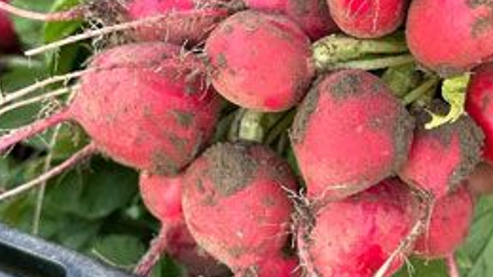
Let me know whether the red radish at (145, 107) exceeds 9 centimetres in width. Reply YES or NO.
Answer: NO.
